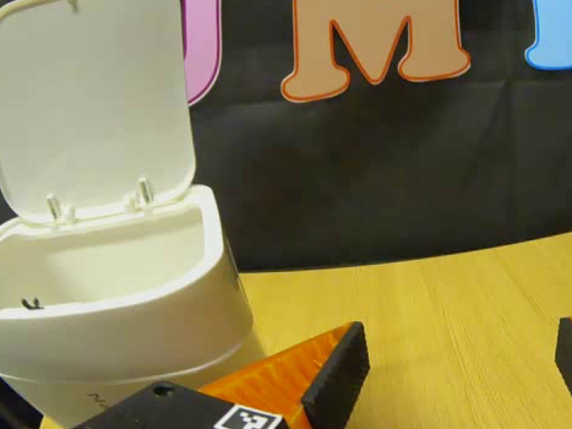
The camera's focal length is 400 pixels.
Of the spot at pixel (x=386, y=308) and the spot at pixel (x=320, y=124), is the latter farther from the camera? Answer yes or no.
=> Yes
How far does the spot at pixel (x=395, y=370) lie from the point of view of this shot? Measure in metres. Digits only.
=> 0.397
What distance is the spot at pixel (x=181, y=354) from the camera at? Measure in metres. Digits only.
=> 0.168
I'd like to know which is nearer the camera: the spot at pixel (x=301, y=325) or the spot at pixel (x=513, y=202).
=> spot at pixel (x=301, y=325)
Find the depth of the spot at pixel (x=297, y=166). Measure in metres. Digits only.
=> 0.652
